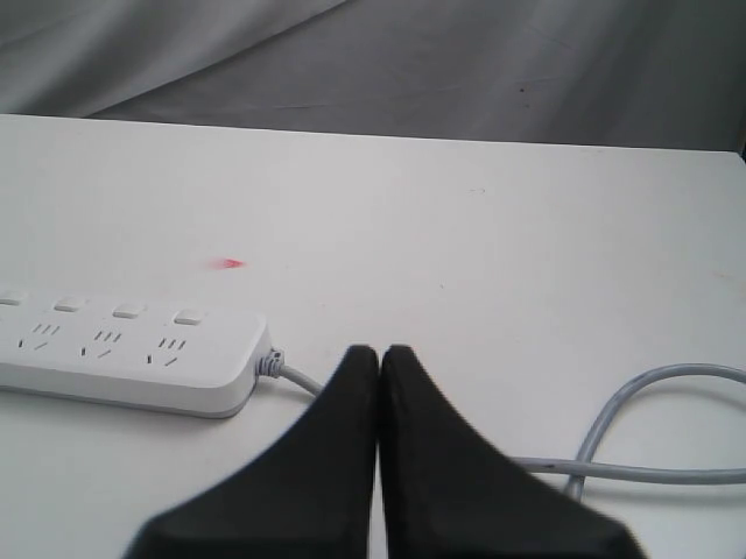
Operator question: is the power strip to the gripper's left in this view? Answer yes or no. yes
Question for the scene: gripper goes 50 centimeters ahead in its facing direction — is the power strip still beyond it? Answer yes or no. no
